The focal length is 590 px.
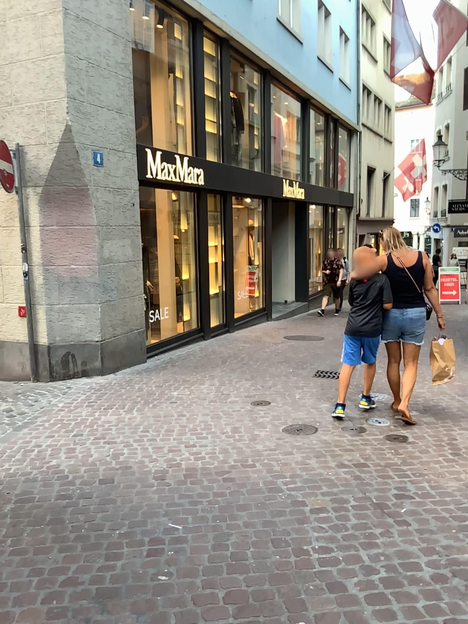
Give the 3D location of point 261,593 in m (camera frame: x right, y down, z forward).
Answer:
(0.11, 1.14, 2.35)

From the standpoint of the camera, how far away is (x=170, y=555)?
8.77 ft

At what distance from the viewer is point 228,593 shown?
2355 millimetres

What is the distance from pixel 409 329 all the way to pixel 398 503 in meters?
1.94

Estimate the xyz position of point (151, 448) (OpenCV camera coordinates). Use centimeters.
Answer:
(-60, 99, 423)

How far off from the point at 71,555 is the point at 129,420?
229cm

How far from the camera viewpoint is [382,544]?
108 inches

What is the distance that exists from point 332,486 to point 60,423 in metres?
2.48

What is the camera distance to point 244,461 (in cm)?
394

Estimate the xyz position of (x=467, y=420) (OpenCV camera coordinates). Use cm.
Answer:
(192, 89, 479)

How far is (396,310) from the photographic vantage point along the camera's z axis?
4839 mm

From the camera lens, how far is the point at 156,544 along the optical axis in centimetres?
278

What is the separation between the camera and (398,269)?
15.8 ft

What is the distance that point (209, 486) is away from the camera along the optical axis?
351 cm

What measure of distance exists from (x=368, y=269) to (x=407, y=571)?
2787 millimetres

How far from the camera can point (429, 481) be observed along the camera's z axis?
3531mm

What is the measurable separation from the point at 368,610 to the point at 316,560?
1.32 feet
